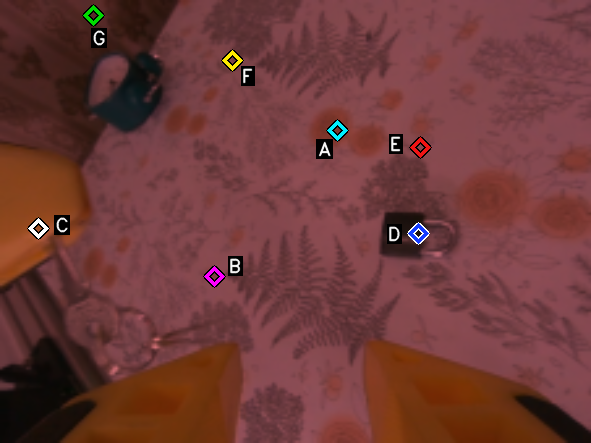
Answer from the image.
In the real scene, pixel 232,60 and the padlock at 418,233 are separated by 310 millimeters, point to point.
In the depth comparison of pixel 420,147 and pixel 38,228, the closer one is pixel 38,228.
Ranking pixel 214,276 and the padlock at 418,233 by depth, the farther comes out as pixel 214,276.
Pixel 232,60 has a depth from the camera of 422 millimeters.
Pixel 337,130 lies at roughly 318 millimeters from the camera.
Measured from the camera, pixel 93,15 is 525 millimeters away.
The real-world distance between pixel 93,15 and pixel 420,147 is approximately 528 millimeters.
